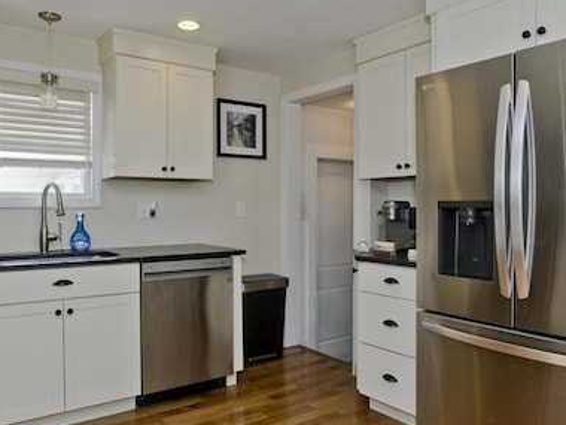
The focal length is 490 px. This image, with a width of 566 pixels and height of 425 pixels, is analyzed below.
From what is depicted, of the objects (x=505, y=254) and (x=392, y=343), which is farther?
(x=392, y=343)

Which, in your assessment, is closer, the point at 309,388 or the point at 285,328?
the point at 309,388

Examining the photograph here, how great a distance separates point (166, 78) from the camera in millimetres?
3293

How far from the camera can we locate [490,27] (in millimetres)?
2283

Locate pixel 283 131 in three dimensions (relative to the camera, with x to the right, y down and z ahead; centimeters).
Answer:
(0, -69, 421)

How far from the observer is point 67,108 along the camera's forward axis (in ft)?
10.6

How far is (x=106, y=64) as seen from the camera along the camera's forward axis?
10.6 ft

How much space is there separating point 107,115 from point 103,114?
10 cm

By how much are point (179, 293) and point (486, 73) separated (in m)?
2.07

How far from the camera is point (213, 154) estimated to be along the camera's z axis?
151 inches

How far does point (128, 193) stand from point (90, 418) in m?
1.49

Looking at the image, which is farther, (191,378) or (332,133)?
(332,133)

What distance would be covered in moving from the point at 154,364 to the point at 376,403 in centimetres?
135

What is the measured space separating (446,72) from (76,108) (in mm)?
2376

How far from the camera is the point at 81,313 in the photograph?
107 inches

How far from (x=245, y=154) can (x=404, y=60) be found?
1528 mm

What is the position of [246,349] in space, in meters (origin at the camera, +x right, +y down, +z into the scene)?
(-0.29, 1.07, 3.82)

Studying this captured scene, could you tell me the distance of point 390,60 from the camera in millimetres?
3135

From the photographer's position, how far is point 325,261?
14.6ft

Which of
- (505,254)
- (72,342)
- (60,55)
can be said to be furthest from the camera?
(60,55)

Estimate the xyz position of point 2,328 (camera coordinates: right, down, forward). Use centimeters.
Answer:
(-145, 60, 247)

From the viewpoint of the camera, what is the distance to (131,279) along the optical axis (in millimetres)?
2881

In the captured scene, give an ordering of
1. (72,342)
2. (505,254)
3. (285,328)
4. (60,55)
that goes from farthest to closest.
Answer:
(285,328)
(60,55)
(72,342)
(505,254)
